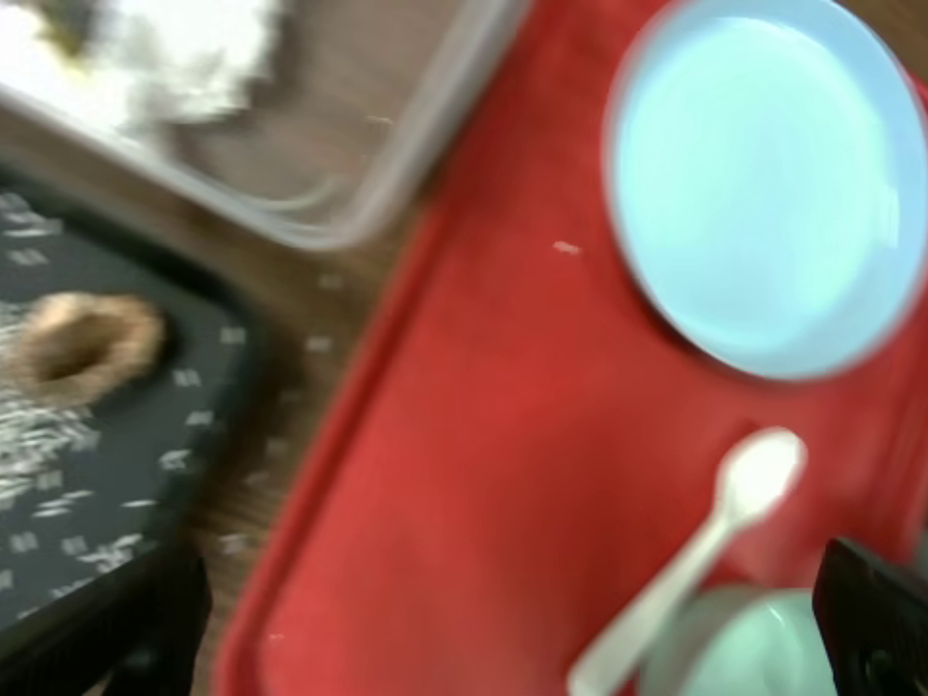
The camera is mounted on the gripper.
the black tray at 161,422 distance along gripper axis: 12 centimeters.
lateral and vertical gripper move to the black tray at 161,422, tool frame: 13 centimeters left, then 5 centimeters down.
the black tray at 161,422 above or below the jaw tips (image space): Above.
